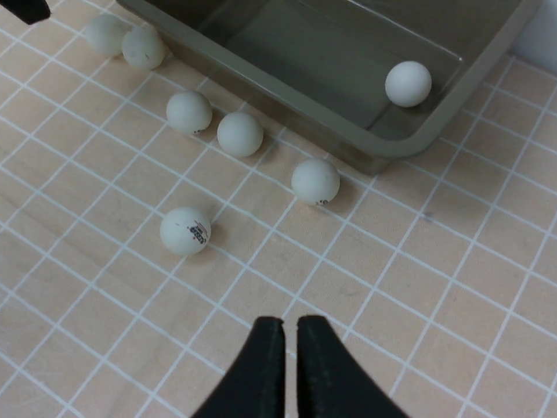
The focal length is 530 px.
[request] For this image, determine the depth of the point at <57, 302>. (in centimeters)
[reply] 41.1
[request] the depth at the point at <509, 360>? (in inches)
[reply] 15.3
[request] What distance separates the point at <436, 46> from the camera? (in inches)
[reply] 20.6
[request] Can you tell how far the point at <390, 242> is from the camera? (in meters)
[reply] 0.432
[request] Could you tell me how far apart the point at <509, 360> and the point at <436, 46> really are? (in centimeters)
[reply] 30.2
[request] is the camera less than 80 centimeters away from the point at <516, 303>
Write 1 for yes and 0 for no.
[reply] 1
